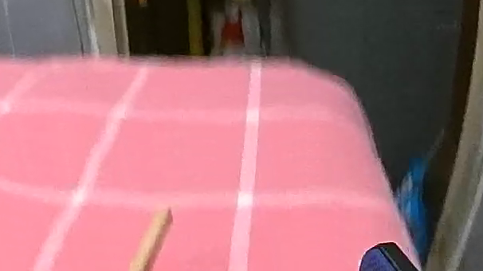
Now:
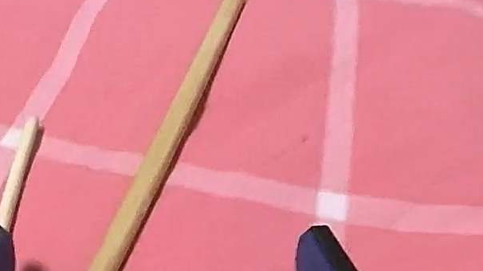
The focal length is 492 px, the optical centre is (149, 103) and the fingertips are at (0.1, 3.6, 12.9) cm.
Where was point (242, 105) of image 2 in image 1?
out of view
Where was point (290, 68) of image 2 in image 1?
[202, 262]
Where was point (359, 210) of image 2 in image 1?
out of view
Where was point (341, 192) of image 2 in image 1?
out of view
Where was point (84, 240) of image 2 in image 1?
out of view
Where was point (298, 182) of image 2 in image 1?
out of view
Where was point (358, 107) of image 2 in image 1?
out of view
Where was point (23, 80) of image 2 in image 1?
out of view
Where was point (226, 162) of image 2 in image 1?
out of view
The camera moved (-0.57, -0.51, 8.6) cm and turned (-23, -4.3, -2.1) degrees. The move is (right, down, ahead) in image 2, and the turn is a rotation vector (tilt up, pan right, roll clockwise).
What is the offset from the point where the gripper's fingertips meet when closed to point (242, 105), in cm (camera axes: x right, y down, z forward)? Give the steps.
Match in image 1: out of view, so can't triangulate
Depth by eye: about 16.7 cm
Right of the camera = (x - centre x) * depth / focal length = (242 - 149) * 16.7 / 492 = 3.2 cm
Down from the camera = (y - centre y) * depth / focal length = (105 - 103) * 16.7 / 492 = 0.1 cm
From the fingertips = (right, down, depth) - fingertips = (3.2, 0.1, 16.7) - (0.1, 3.6, 12.9) = (3.1, -3.5, 3.8) cm
Between the fingers? no
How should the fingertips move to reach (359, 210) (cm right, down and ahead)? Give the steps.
Match in image 1: out of view, so can't triangulate
Depth by eye: about 13.8 cm
Right of the camera: about 6.4 cm
Down from the camera: about 3.3 cm
From the fingertips = (right, down, depth) - fingertips = (6.4, 3.3, 13.8) - (0.1, 3.6, 12.9) = (6.3, -0.3, 0.9) cm
Between the fingers? no
